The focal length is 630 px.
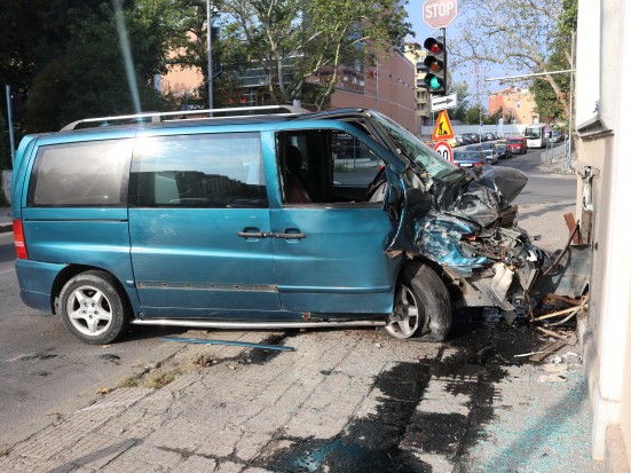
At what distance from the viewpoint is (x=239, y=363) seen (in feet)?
17.5

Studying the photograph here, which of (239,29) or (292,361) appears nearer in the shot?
(292,361)

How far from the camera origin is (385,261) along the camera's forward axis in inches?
207

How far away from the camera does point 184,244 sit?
5659 mm

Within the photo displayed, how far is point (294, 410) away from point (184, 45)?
112 ft

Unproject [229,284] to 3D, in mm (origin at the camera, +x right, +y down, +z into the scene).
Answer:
(-768, 430, 5619)

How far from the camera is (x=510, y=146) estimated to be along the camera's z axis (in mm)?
58513

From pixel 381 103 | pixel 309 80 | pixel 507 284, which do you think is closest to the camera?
pixel 507 284

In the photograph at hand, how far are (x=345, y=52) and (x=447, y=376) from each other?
32850 millimetres

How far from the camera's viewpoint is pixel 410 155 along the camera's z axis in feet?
18.8

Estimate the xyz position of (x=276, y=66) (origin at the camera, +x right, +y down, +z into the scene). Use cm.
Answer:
(-226, -983, 3644)

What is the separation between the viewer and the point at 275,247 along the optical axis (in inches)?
214

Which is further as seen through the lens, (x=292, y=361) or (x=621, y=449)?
(x=292, y=361)

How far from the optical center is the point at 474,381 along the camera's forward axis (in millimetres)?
4755

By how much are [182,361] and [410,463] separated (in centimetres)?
253

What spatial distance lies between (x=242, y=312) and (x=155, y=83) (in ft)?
74.7

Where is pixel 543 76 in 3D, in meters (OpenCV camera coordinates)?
(13.57, -9.55, 37.37)

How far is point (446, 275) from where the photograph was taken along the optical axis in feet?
18.3

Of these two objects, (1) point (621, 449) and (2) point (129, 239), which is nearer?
(1) point (621, 449)

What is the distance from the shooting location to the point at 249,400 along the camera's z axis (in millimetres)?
4552

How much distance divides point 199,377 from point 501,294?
8.40ft

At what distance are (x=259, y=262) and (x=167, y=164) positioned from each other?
127cm

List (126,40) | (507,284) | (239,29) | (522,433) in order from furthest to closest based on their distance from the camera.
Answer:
(239,29) → (126,40) → (507,284) → (522,433)
